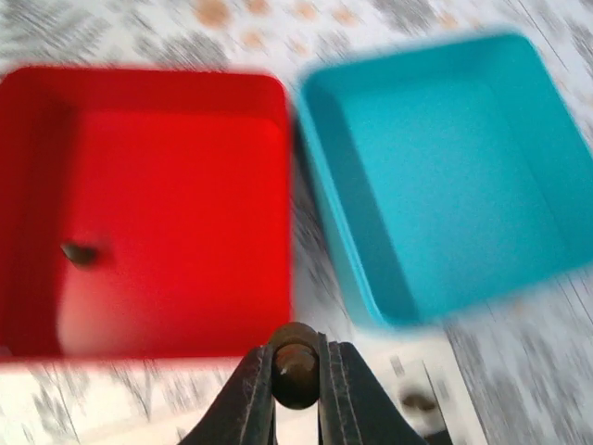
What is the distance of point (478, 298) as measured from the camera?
29.0 centimetres

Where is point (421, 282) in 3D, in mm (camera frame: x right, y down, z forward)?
(91, 44, 291)

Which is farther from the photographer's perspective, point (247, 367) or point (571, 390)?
point (571, 390)

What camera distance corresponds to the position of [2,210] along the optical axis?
0.251m

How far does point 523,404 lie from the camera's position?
0.275 meters

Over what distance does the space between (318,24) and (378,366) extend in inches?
11.29

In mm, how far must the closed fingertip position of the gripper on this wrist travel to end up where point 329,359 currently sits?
19

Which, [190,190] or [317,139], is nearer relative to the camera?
[317,139]

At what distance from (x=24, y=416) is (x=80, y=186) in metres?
0.154

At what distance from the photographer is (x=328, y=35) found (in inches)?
13.71

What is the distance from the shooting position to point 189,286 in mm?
274

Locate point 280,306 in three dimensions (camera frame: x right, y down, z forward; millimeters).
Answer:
(-11, 58, 275)

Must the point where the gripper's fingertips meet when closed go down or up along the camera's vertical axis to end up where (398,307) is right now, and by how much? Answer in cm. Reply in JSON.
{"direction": "down", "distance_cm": 2.6}

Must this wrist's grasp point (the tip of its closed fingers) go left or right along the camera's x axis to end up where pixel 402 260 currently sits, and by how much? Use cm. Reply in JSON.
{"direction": "right", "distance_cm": 7.7}

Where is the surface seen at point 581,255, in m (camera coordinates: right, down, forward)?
(0.211, 0.024, 0.293)

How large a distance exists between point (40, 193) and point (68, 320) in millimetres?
94

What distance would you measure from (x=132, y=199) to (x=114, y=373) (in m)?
0.119

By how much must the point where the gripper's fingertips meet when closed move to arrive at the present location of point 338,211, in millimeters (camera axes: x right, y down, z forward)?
(24, -41, 151)

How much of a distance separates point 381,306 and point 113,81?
0.242 metres

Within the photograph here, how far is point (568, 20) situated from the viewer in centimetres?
38.0

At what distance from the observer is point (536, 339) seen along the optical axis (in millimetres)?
289

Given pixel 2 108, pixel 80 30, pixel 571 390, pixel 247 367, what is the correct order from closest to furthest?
pixel 247 367
pixel 2 108
pixel 571 390
pixel 80 30

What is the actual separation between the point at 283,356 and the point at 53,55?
34.6 centimetres

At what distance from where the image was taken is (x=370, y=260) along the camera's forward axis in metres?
0.293

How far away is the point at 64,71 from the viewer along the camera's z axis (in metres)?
0.257

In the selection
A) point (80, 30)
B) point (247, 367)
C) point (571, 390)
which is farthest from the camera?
point (80, 30)

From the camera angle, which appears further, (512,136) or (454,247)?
(512,136)
